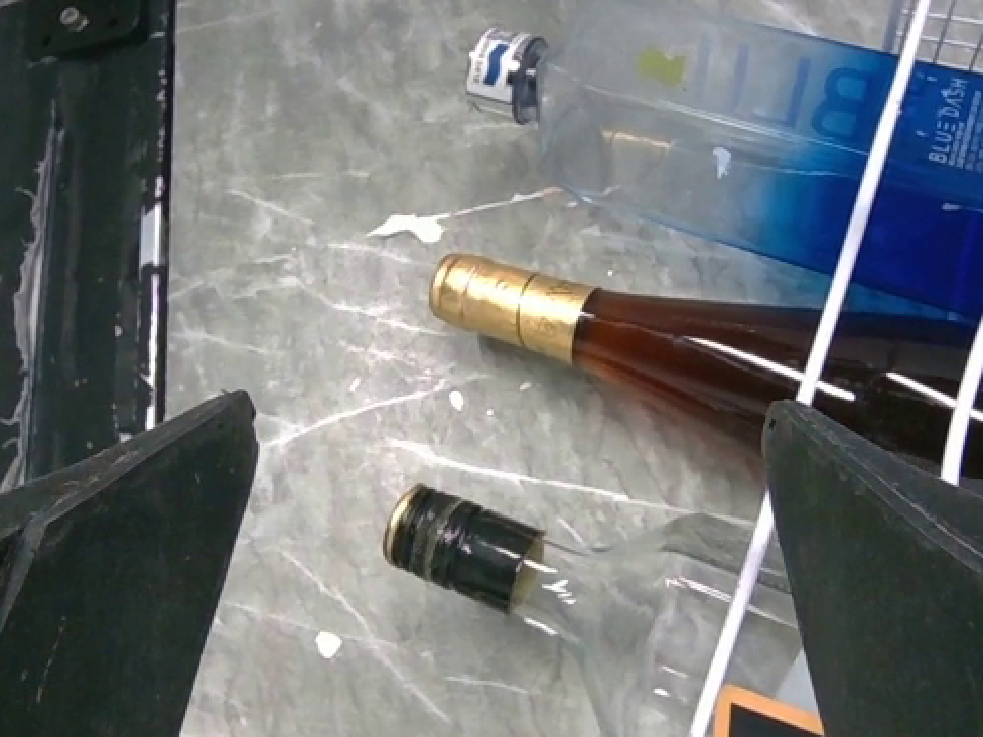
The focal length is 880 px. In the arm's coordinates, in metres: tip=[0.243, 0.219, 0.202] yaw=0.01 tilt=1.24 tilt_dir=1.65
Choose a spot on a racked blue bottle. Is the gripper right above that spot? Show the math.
Racked blue bottle: at (957, 135)
Going straight down, the gripper lands at: (629, 544)
Gap right in the image ~ 0.116 m
Gap up in the image ~ 0.113 m
Image right, in the arm's axes = (cos(yaw), sin(yaw)) = (cos(0.01), sin(0.01)) = (1.000, 0.010)
Image up, in the arm's axes = (-sin(yaw), cos(yaw)) = (-0.010, 1.000)
Move = gap right * image right + gap up * image up = 0.116 * (1.000, 0.010) + 0.113 * (-0.010, 1.000) = (0.115, 0.114) m
Target = tip + move = (0.243, 0.219) + (0.115, 0.114) = (0.358, 0.333) m
Distance to move = sqrt(0.115**2 + 0.114**2) = 0.162 m
Lined up (within 0.02 m)? 0.162 >= 0.02, so no
